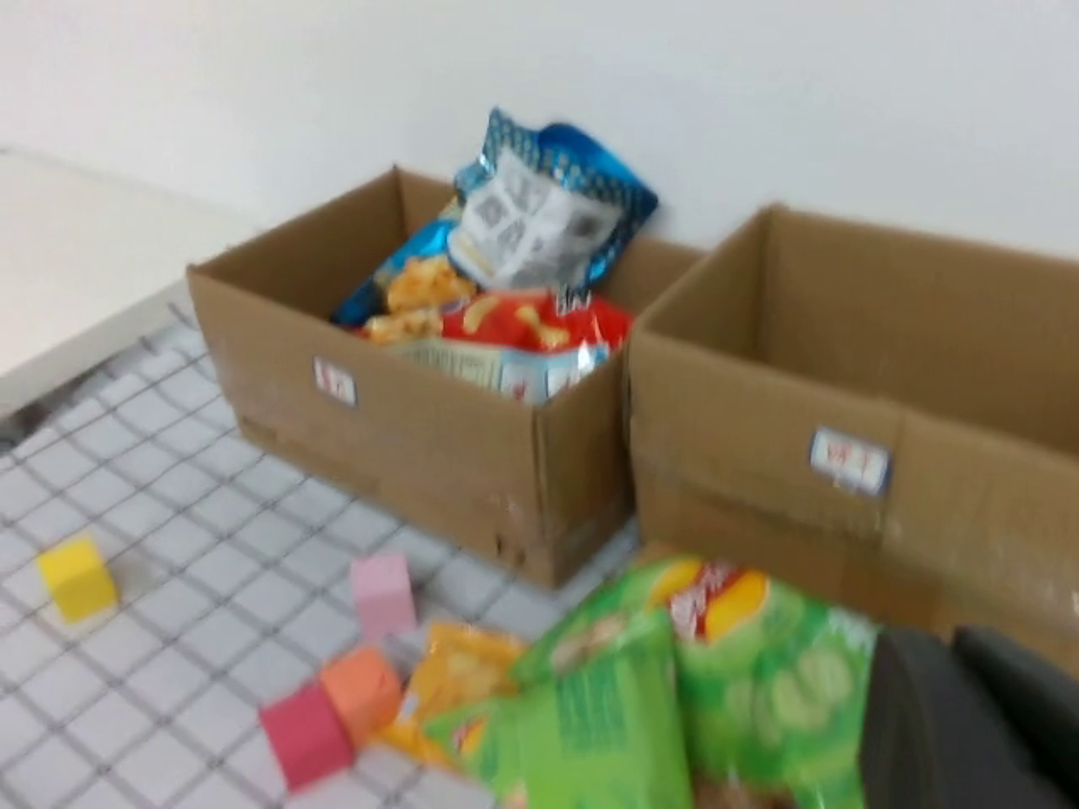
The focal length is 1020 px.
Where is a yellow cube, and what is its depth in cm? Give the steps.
Pixel: (76, 578)
Edges: (60, 543), (95, 614)
Apparent span = √((95 − 60)² + (614 − 543)²) = 79 px
Real span ≈ 5.0 cm
Depth = focal length × real span / apparent span = 1020 × 5.0 / 79 = 64.6 cm
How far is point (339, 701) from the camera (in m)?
0.540
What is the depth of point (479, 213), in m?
0.683
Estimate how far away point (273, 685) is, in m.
0.598
